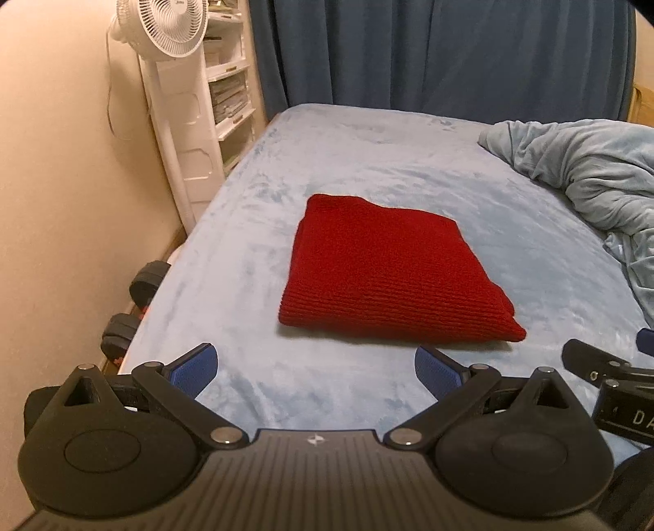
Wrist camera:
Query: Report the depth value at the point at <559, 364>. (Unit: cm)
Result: It's roughly 34.2 centimeters from the lens.
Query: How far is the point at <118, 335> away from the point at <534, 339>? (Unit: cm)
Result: 98.1 centimeters or so.
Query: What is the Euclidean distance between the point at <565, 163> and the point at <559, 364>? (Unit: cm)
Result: 67.2 centimeters or so.
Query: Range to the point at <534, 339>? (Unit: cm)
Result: Looks like 38.4 centimeters.
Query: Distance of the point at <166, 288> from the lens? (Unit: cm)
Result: About 47.8 centimeters.
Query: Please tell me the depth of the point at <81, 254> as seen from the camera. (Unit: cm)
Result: Its depth is about 69.6 centimeters.
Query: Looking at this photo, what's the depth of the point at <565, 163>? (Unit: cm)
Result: Looks like 64.3 centimeters.
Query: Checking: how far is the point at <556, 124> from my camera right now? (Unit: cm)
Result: Somewhere near 71.8 centimeters.
